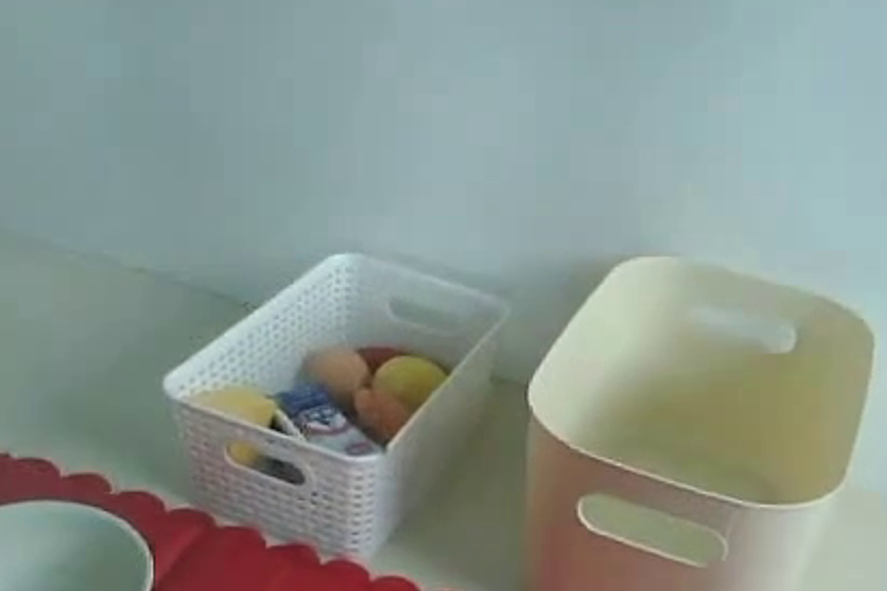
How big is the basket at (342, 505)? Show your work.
Real size ~ 18.1 cm
Edge pixels: (195, 354), (461, 443)
Size in the image = sqrt((461 - 195)**2 + (443 - 354)**2) = 280 px
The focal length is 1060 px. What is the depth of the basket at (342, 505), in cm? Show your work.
Distance from the camera = focal length * real size / size in the image = 1060 * 18.1 / 280 = 68.5 cm
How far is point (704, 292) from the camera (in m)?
0.73
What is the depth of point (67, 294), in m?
0.87
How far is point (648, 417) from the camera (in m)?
0.79
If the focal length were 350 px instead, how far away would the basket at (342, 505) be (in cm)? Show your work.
Distance from the camera = focal length * real size / size in the image = 350 * 18.1 / 280 = 22.6 cm
